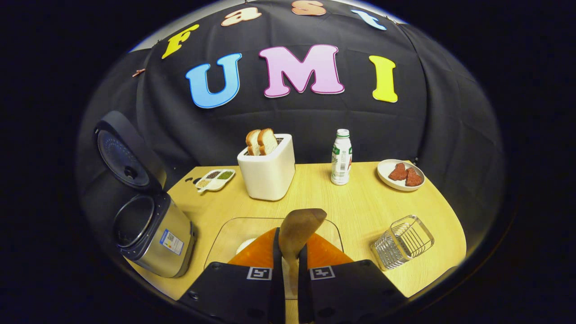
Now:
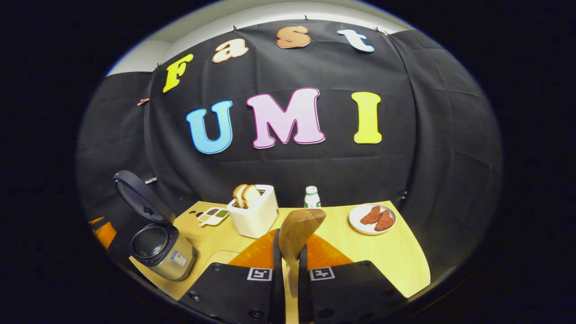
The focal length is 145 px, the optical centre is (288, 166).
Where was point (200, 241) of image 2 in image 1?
[200, 214]
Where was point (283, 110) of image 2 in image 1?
[300, 60]
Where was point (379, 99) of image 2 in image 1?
[394, 65]
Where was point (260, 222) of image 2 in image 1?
[279, 174]
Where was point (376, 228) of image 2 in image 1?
[407, 184]
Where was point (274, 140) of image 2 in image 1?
[289, 89]
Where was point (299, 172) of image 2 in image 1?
[317, 123]
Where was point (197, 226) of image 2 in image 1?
[195, 194]
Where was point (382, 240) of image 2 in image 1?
[416, 197]
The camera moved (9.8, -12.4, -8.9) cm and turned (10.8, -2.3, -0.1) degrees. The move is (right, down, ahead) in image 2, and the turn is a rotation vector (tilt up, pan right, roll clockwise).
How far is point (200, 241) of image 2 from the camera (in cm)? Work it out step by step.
Match in image 1: (200, 214)
Lens distortion: too large to triangulate
Estimated depth ~ 44.5 cm
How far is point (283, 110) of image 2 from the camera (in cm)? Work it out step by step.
Match in image 1: (300, 60)
Lens distortion: too large to triangulate
Estimated depth ~ 66.2 cm
